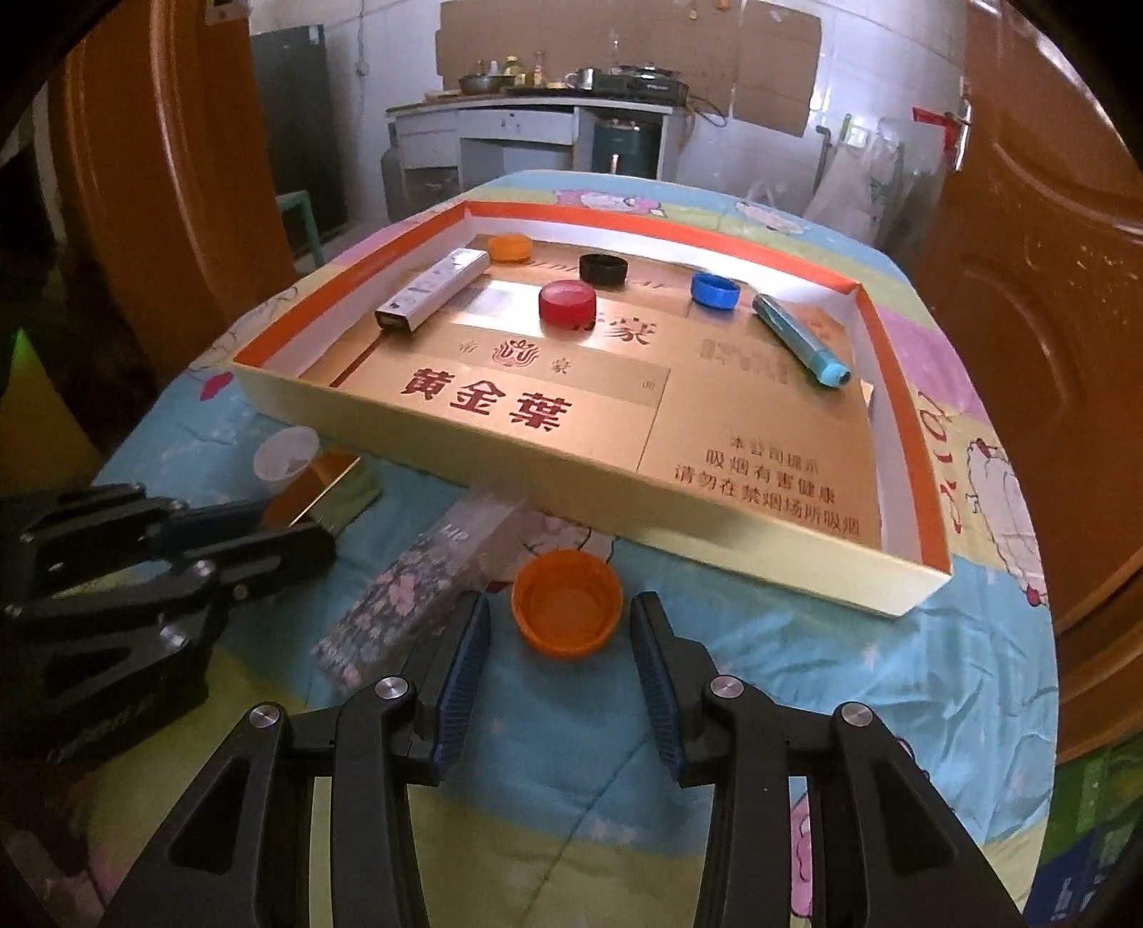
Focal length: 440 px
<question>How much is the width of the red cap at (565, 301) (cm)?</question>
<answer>2.8 cm</answer>
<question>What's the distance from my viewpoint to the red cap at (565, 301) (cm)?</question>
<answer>20.2 cm</answer>
